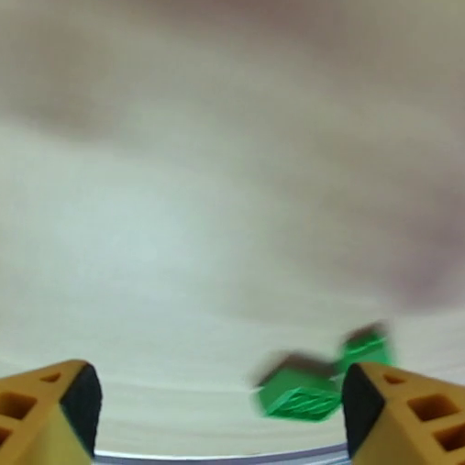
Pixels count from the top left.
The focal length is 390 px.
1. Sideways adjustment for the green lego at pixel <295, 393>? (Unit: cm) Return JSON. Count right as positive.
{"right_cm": 4.6}
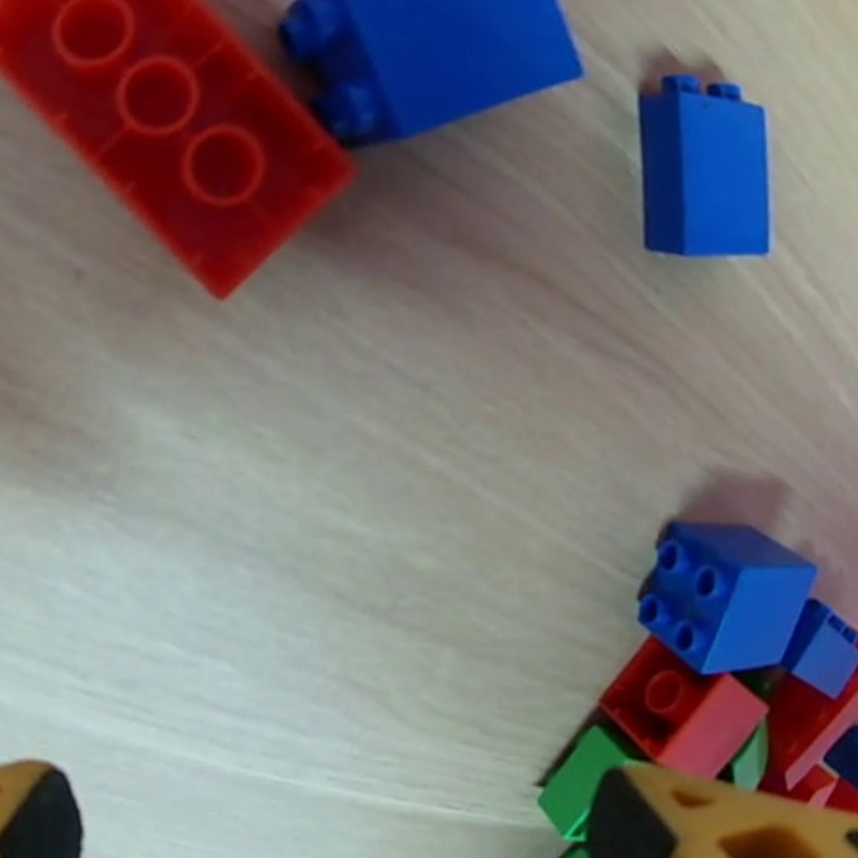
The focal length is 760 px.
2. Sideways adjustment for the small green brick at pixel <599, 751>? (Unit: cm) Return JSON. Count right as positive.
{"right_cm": 7.8}
